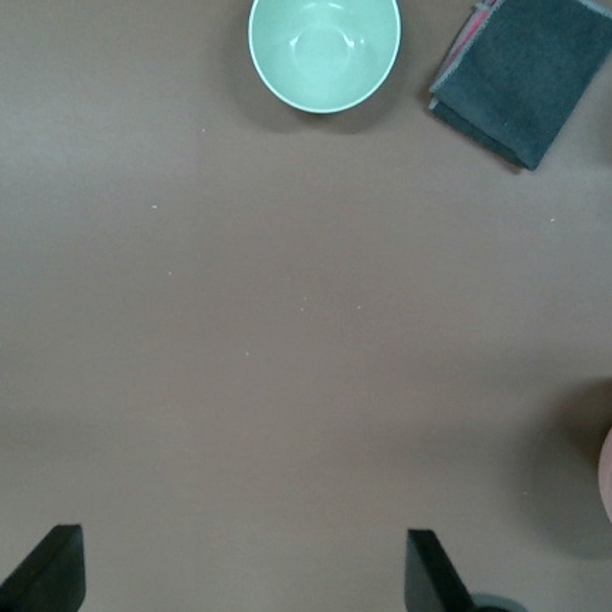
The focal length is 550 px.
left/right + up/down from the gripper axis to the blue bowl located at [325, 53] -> It's 4.9 cm right and 27.6 cm up in the gripper's frame.
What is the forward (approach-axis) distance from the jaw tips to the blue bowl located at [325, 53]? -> 35.0 cm forward.
